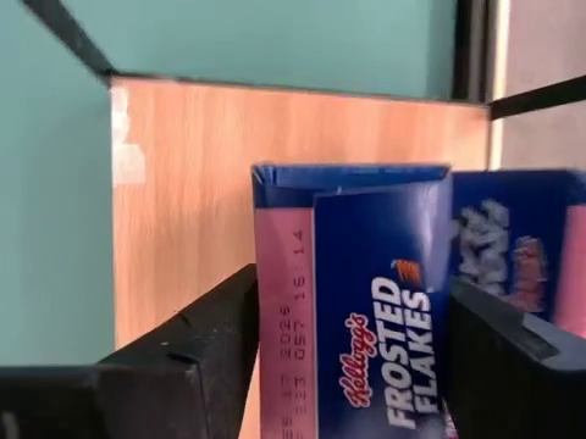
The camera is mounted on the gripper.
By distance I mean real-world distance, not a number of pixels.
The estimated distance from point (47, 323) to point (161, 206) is 11.5 cm.
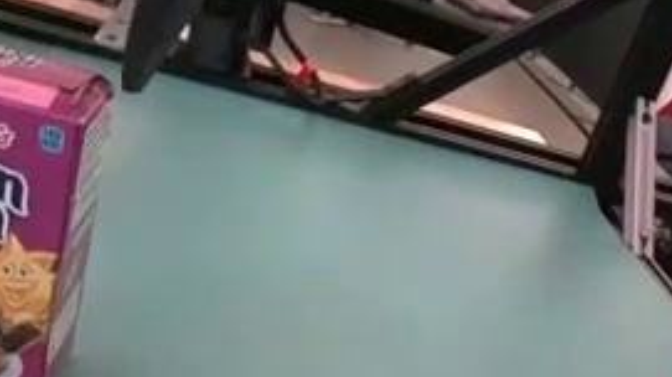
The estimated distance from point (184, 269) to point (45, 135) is 17.6 cm.
